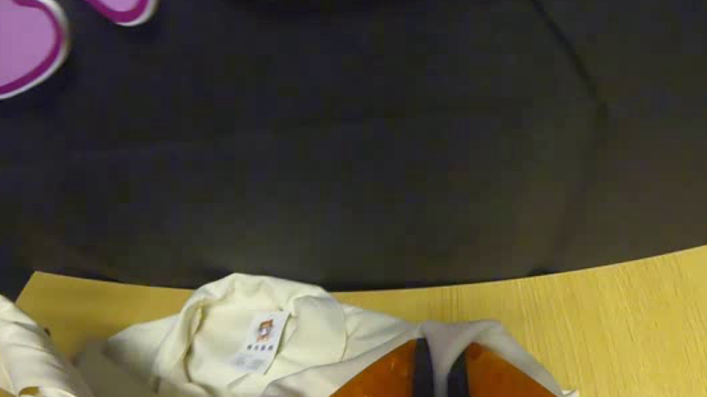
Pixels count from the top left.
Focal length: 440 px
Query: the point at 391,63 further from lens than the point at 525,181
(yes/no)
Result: No.
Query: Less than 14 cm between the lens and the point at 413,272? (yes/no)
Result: No.
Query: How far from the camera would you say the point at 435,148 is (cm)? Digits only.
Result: 22.4
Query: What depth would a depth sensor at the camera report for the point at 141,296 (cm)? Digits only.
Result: 46.7
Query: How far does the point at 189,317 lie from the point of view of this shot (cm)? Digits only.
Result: 37.4
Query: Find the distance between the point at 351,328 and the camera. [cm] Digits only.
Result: 34.1
